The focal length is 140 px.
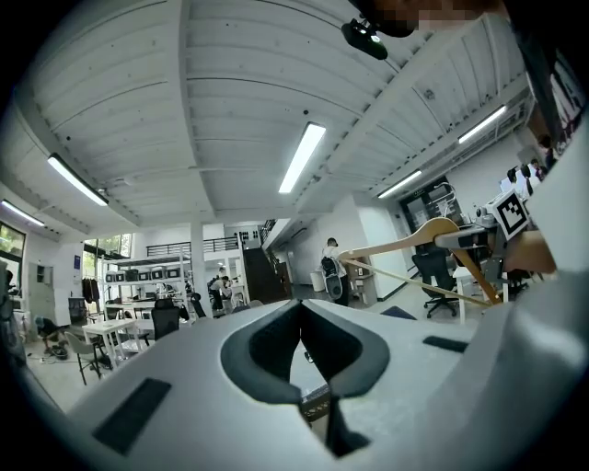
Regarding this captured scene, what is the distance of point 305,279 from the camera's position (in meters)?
5.611

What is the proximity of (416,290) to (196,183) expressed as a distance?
480.3cm

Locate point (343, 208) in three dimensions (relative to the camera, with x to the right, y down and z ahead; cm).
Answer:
(127.9, -66.3, 358.2)

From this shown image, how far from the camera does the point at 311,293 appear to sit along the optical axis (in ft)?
13.865

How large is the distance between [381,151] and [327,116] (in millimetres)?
1361

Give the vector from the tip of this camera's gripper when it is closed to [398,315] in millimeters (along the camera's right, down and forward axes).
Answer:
(727, 541, 671)

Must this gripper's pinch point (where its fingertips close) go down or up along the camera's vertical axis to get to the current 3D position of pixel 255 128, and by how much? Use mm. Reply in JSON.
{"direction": "up", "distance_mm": 1245}

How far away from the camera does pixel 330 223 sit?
4086 mm

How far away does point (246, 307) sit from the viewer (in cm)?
205.4

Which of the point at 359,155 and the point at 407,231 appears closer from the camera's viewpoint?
the point at 359,155

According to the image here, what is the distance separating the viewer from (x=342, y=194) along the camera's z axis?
136.66 inches

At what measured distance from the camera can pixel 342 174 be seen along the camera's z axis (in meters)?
2.591

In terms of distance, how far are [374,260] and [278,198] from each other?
8.628 ft

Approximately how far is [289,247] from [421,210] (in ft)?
17.285

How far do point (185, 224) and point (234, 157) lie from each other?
200.3 cm

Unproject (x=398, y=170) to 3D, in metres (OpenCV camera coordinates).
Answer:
(2.434, -1.480, 2.681)

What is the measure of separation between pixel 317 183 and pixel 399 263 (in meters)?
3.148

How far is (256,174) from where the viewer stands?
2.119m

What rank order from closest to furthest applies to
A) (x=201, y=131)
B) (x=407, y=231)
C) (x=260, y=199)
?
(x=201, y=131)
(x=260, y=199)
(x=407, y=231)

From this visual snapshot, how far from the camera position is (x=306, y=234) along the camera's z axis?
17.255 feet

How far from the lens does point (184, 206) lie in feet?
7.819

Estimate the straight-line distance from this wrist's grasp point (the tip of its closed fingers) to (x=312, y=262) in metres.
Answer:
5.137

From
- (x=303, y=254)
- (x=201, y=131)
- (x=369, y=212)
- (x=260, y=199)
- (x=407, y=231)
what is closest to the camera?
(x=201, y=131)

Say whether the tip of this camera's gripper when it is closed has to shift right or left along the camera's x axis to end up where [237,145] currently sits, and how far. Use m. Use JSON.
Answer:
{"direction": "left", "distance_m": 0.737}

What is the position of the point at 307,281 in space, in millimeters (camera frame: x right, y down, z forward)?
(478, 1962, 5454)

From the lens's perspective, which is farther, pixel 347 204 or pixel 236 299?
pixel 236 299

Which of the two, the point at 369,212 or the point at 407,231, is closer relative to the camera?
the point at 369,212
